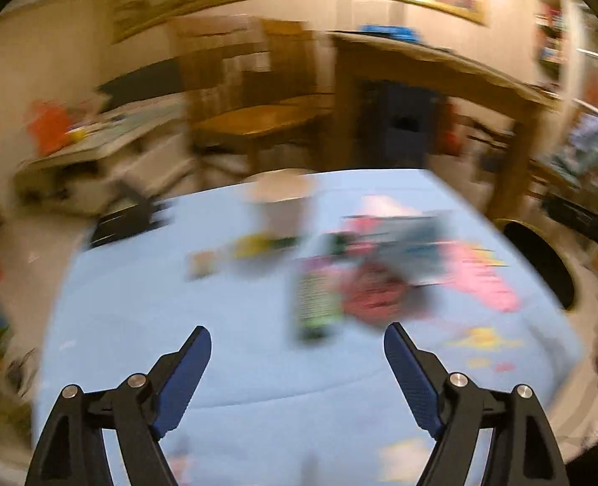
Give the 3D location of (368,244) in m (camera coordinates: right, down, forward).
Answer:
(0.061, 0.001, 0.221)

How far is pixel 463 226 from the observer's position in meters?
0.333

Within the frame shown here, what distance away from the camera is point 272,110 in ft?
3.204

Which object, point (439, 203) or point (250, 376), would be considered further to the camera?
point (439, 203)

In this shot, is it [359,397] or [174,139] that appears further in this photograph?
[174,139]

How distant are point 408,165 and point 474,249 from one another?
134.3 cm

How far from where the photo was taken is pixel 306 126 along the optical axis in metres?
0.861

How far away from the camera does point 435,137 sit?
70.50 inches

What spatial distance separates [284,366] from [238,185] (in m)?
0.299

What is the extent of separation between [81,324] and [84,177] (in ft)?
4.159

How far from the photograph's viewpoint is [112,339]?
0.193m

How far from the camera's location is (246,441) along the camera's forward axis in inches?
5.51

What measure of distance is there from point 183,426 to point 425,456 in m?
0.185

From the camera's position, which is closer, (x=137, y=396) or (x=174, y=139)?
(x=137, y=396)

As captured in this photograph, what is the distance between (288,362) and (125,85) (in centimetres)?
324.1

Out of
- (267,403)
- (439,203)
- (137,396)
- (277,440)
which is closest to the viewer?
(137,396)

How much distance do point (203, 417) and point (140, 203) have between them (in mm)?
291

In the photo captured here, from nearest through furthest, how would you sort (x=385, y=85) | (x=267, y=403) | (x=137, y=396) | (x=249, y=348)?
1. (x=137, y=396)
2. (x=267, y=403)
3. (x=249, y=348)
4. (x=385, y=85)

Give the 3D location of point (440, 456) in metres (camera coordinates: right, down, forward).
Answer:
(0.034, 0.050, 0.038)

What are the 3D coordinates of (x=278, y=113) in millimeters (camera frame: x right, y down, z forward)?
(-79, -517, 928)

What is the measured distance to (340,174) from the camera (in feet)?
1.391

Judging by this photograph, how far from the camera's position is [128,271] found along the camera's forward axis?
0.861ft

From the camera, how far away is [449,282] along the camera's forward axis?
249 mm
